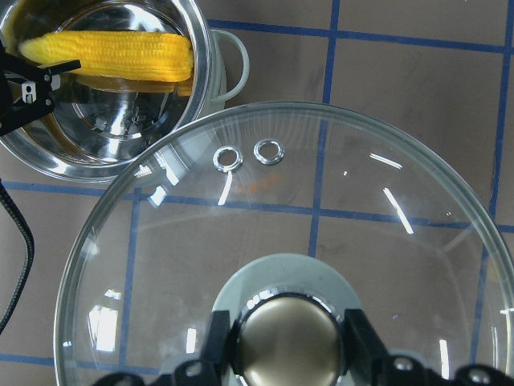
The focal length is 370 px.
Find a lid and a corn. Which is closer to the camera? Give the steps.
Lid: at (348, 211), depth: about 47.1 cm
Corn: at (134, 55), depth: about 38.8 cm
Depths: 38.8 < 47.1
Closer: corn
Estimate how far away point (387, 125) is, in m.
0.22
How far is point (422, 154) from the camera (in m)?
0.22
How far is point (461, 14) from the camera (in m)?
0.49
